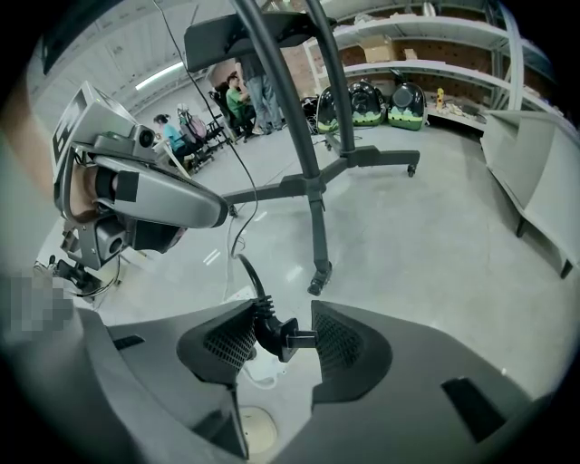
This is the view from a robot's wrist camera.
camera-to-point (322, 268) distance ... 0.263 meters.
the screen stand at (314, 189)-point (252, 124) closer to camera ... The screen stand at (314, 189).
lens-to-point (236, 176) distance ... 1.086 meters.
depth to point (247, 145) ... 1.931 meters.
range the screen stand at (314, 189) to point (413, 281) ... 0.343 meters.
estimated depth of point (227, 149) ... 2.594 meters.
